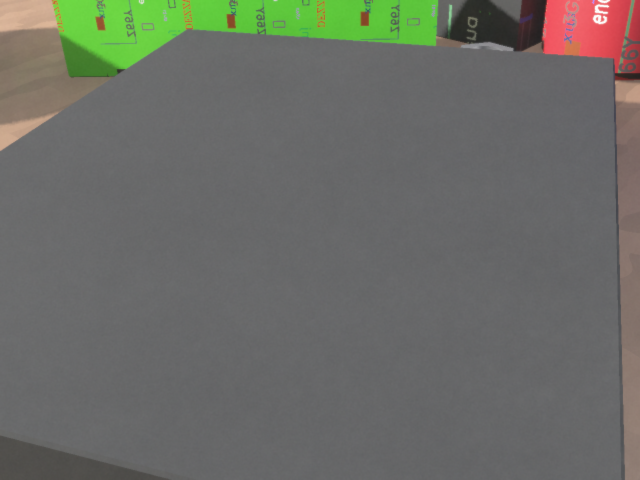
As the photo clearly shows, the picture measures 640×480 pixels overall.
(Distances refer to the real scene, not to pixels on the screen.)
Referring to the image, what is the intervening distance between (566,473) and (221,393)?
0.068 m

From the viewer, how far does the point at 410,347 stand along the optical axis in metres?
0.161

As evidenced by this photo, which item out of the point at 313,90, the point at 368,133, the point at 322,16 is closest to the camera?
the point at 368,133

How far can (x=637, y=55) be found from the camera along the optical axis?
0.348 meters

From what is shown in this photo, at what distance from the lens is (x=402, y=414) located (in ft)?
0.475

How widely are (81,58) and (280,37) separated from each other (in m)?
0.111

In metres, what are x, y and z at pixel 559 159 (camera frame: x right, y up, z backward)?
(0.076, 0.026, -0.235)

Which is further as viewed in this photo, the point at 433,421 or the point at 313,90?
the point at 313,90

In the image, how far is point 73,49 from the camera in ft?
1.255

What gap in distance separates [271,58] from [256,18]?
0.178ft

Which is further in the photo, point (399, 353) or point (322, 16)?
point (322, 16)

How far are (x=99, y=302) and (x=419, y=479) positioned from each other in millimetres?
90

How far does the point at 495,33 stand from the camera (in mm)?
401

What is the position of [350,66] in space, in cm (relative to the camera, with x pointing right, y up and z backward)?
(1.3, 7.4, -31.3)

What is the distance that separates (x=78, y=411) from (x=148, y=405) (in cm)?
1.4

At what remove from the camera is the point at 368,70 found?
309 millimetres

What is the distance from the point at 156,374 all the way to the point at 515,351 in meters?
0.077

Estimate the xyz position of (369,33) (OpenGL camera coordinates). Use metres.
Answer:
(0.025, 0.104, -0.370)

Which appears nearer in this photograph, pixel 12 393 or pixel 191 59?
pixel 12 393

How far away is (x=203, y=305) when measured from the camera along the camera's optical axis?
17.7cm

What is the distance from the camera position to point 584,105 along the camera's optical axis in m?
0.270

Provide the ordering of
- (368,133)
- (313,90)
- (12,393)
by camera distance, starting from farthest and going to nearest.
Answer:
1. (313,90)
2. (368,133)
3. (12,393)

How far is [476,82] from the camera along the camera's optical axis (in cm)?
29.3
